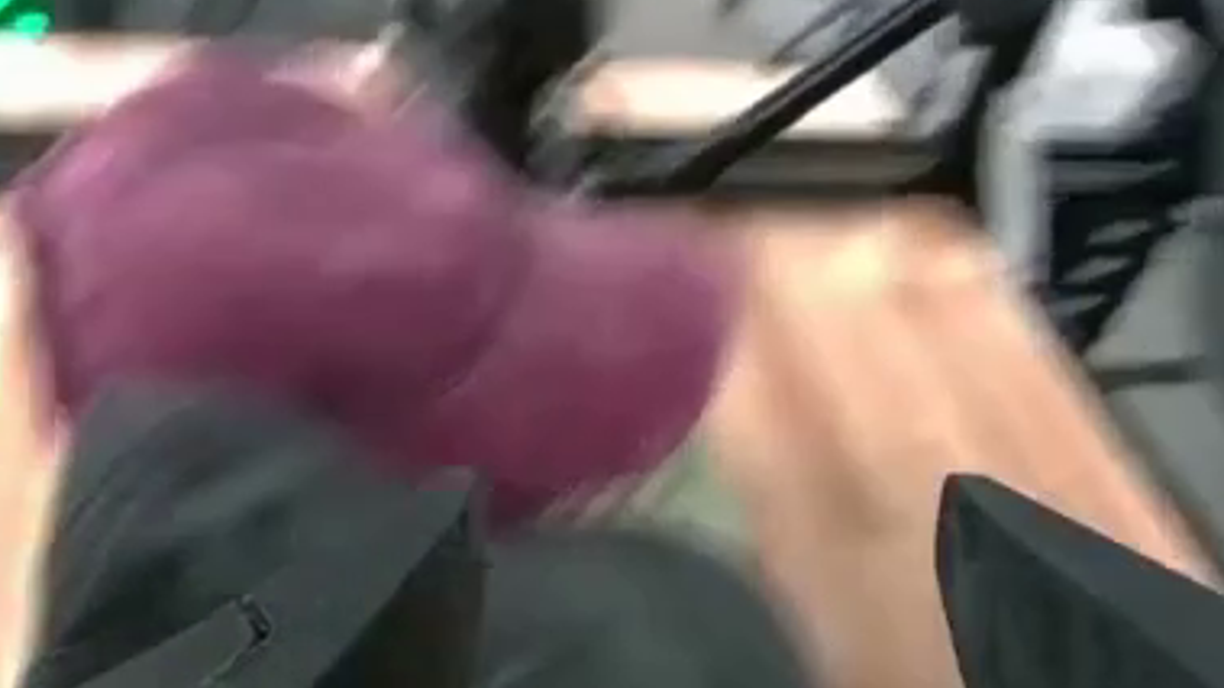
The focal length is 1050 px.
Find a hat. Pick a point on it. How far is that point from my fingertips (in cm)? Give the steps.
Where the fingertips would meet: at (727, 540), depth: about 11.0 cm
Hat: at (289, 247), depth: about 29.4 cm
Ahead = object depth - fingertip depth = 29.4 - 11.0 = 18.4 cm
Right of the fingertips: about -10.6 cm
Down from the fingertips: about -5.0 cm
Total distance = sqrt(ahead^2 + right^2 + down^2) = sqrt(18.4^2 + (-10.6)^2 + (-5.0)^2) = 21.8 cm
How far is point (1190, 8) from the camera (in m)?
0.378
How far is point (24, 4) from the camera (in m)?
1.855
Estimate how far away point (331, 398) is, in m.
0.297
